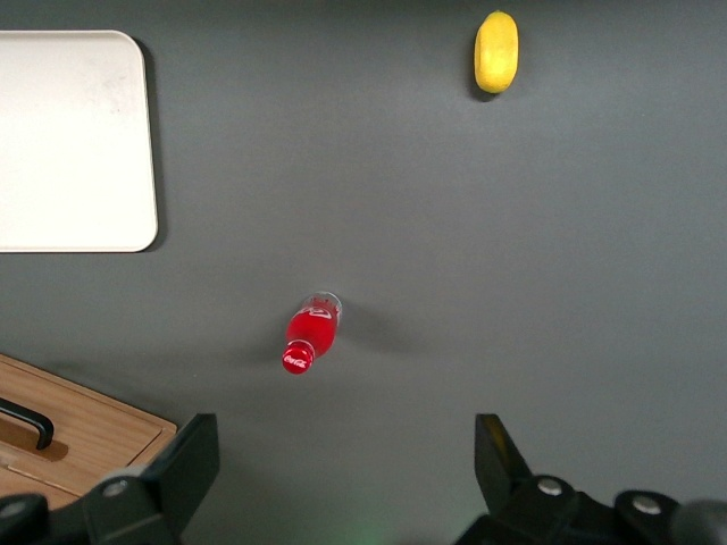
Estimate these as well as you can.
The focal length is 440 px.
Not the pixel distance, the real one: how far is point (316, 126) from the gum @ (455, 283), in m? I can't find the gum in this picture.
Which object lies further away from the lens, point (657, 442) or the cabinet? Point (657, 442).
